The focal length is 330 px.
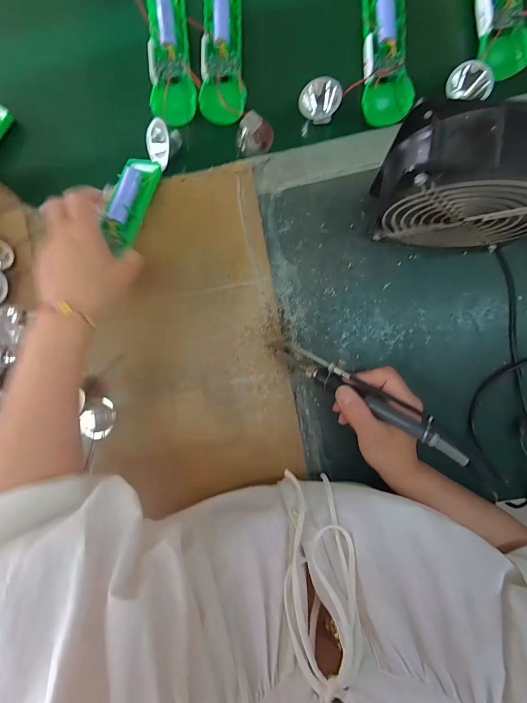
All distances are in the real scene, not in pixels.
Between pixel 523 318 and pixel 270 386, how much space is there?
10.94 inches

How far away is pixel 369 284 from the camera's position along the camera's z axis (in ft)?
1.225

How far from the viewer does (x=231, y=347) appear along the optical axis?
0.383 m

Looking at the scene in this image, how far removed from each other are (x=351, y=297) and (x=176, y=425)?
245mm

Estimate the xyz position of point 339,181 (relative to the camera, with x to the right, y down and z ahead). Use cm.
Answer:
(8.5, -19.0, 37.1)

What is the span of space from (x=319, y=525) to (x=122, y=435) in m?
0.234

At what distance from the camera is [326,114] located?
0.366 m

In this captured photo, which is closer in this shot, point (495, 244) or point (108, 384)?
point (495, 244)

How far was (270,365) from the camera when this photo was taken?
1.237 feet

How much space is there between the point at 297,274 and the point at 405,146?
0.155m

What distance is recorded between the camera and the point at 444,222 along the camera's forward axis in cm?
30.1

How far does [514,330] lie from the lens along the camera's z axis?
353 millimetres

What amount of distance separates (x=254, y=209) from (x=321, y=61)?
27.2 centimetres

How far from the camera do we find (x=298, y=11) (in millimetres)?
443

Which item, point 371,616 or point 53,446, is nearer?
point 371,616

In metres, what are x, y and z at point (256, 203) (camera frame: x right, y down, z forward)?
(-0.007, -0.167, 0.376)

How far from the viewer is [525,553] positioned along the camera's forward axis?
270mm

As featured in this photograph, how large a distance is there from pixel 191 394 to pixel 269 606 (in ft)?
0.729

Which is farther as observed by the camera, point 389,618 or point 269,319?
point 269,319

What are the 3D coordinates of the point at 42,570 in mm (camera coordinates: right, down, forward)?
(-125, 124, 189)

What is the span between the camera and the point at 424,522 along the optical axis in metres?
0.259

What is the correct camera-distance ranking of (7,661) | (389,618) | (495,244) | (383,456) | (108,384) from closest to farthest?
(7,661) < (389,618) < (383,456) < (495,244) < (108,384)

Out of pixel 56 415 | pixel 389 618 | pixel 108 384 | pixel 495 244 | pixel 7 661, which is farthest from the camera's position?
pixel 108 384
